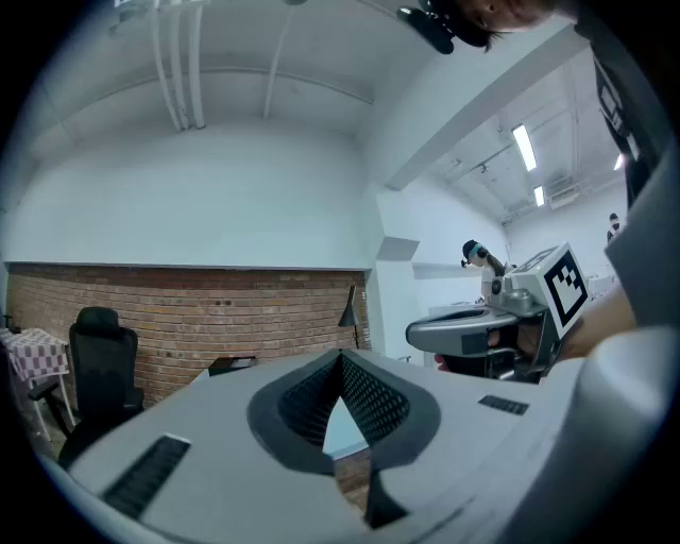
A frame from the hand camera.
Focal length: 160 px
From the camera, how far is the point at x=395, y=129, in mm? 1062 mm
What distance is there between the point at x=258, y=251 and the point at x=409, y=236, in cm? 113.0 cm
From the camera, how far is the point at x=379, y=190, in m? 1.237 m
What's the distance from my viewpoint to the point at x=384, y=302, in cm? 116.9 cm
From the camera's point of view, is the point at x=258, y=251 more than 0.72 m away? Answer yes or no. yes
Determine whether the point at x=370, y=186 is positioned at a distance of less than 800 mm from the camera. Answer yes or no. no
